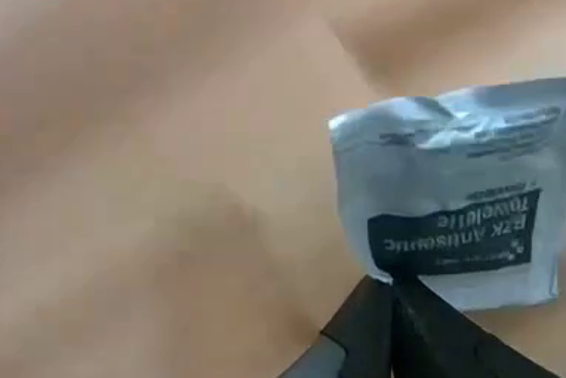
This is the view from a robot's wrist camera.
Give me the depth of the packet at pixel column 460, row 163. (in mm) 81 mm
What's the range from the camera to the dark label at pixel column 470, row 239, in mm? 93 mm
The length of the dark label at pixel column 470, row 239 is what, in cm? 3.1 cm
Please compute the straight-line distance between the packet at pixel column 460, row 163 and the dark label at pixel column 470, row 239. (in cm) 1.8 cm
